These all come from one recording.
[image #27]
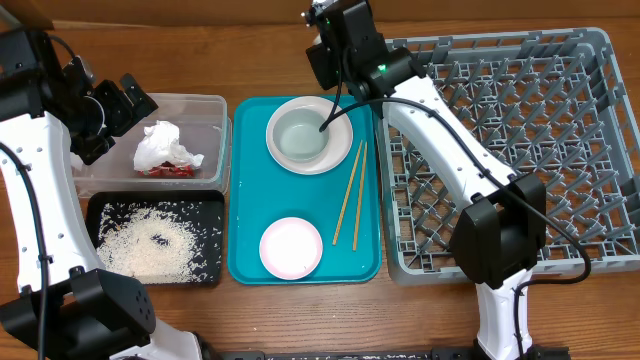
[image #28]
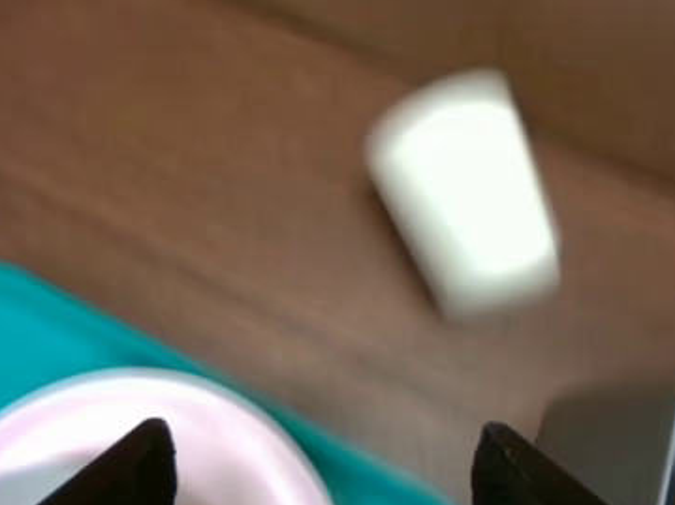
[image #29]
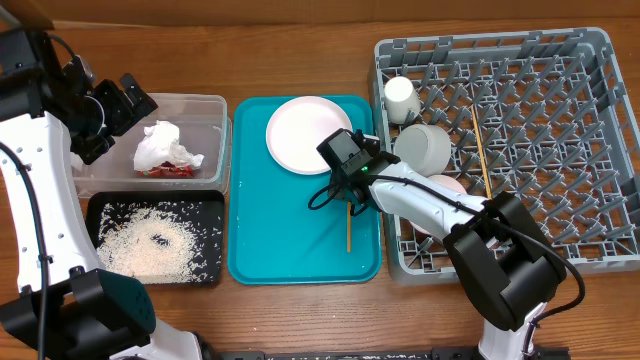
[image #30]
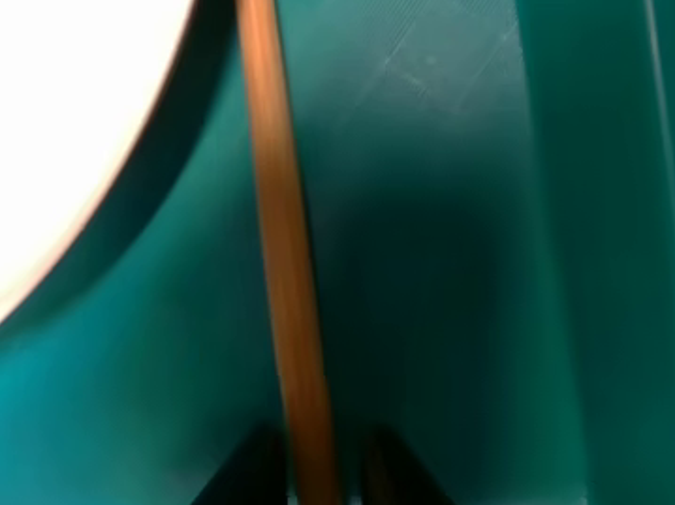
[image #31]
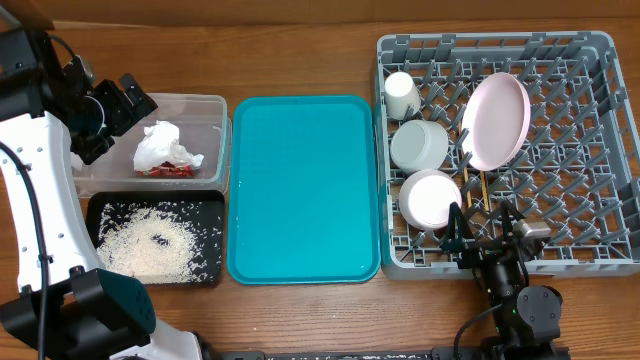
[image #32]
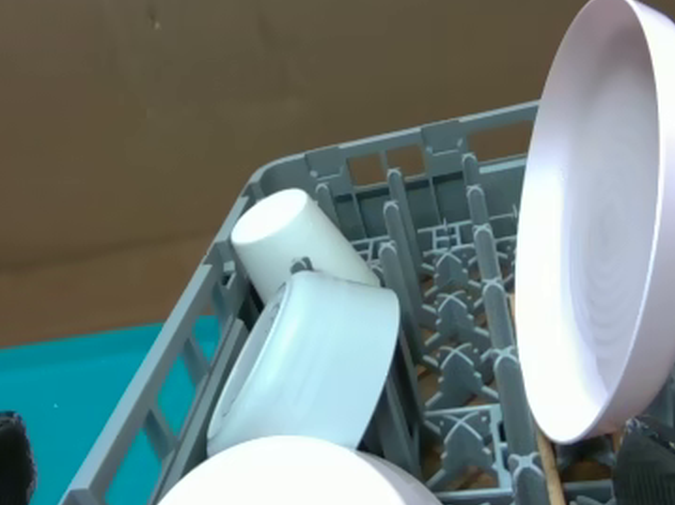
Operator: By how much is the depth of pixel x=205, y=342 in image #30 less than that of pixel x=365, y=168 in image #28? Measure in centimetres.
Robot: 23 centimeters
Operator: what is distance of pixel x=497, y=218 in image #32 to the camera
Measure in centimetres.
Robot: approximately 48 centimeters
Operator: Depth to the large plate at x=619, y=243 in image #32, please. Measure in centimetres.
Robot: approximately 26 centimeters
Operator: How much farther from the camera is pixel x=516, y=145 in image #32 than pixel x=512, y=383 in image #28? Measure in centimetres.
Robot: 16 centimeters
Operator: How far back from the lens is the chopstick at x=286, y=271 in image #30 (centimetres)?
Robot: approximately 9 centimeters
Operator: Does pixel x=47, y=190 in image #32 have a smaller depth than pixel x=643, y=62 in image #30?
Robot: no
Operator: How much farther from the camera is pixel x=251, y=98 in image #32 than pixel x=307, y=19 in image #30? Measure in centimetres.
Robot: 50 centimeters
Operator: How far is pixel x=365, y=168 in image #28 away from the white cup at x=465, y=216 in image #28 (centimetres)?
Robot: approximately 8 centimeters
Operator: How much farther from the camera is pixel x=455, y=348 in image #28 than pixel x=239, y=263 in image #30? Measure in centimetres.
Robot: 20 centimeters
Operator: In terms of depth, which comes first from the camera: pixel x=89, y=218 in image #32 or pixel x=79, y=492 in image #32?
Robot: pixel x=79, y=492 in image #32
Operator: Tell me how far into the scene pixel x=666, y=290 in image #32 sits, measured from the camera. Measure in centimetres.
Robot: approximately 17 centimeters
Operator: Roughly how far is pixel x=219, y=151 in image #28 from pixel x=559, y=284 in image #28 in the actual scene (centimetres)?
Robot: approximately 19 centimeters
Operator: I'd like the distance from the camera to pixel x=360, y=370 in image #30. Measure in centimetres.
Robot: approximately 10 centimeters
